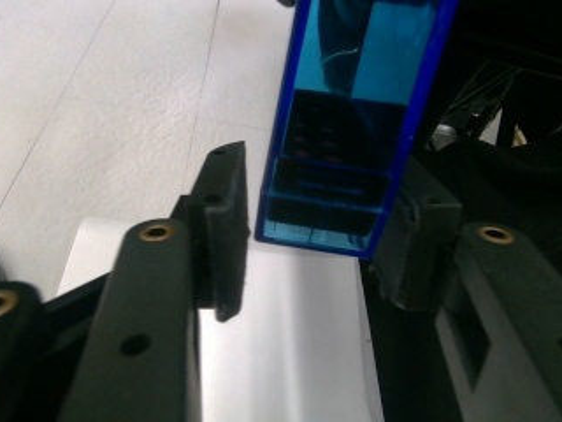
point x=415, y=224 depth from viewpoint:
8 centimetres
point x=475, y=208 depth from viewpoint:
29 centimetres
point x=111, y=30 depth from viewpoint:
31 centimetres
